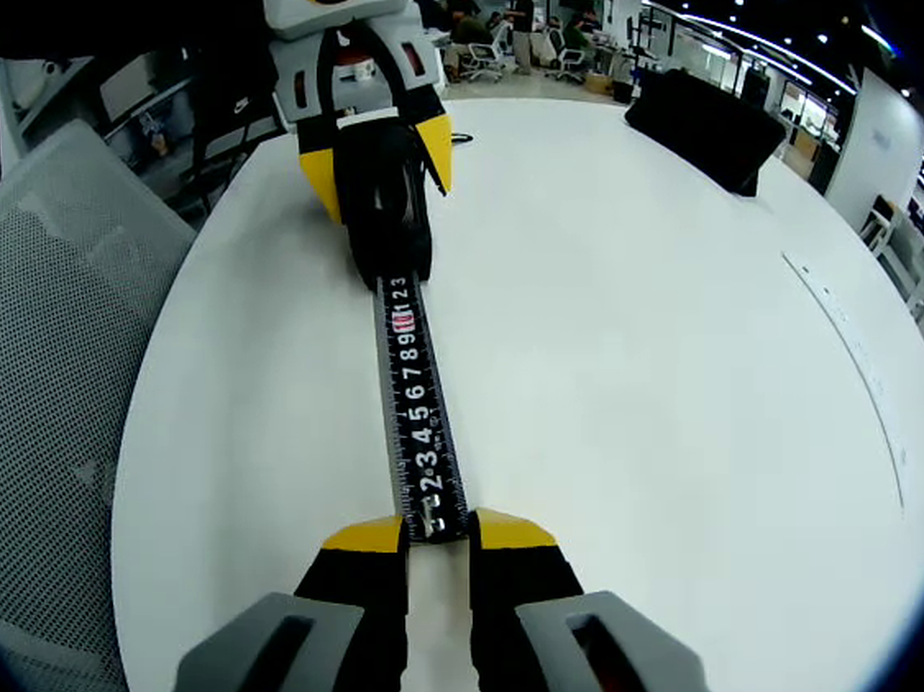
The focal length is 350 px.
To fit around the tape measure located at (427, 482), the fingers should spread 1.0 inches.
